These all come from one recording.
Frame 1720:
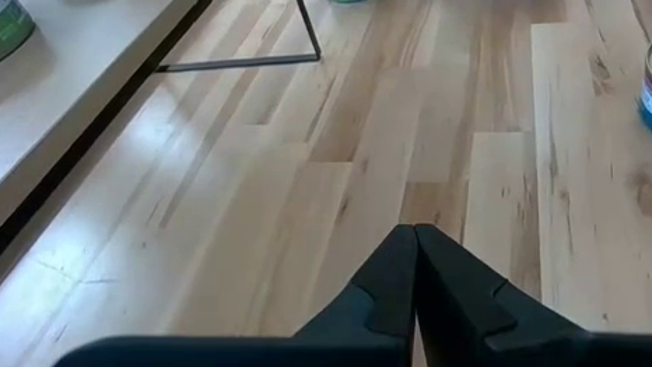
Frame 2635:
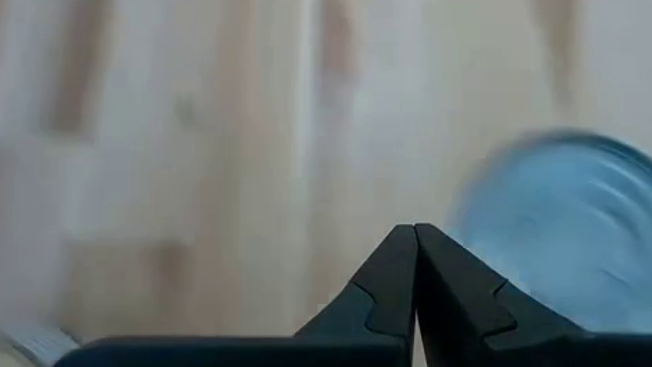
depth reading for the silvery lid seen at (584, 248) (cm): 15.3
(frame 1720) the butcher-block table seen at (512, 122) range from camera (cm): 32.3
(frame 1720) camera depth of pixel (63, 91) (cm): 22.1
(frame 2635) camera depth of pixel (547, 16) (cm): 19.0
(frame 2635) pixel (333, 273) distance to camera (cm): 17.0
